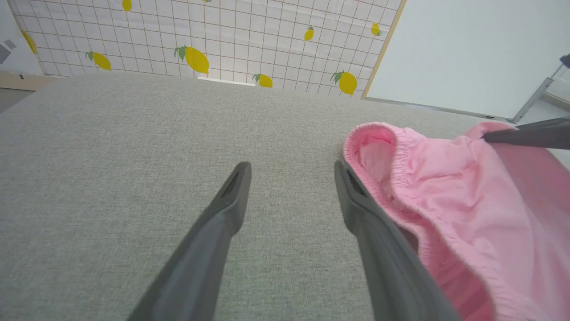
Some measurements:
Q1. delta depth the point at <118, 34> vs the point at <72, 114>, in centimetres? Just the number.
A1. 47.9

Q2. More than 9 cm between the camera and the point at <242, 241>? True or false?
A2. True.

Q3. How far is it from the point at <175, 121> over to the point at <118, 34>, in centimetres? Just the number.
A3. 73.4

Q4. Not the pixel distance, the real one: how far is the point at <46, 248> from the point at <418, 241>, in centimetres? Just the number.
A4. 26.2

Q5. Estimate depth: the point at <60, 14>. In centimetres, please. Just the number.
A5. 66.2

Q6. which one closer to camera, the point at <46, 248> or the point at <175, 121>?
A6. point at <46, 248>

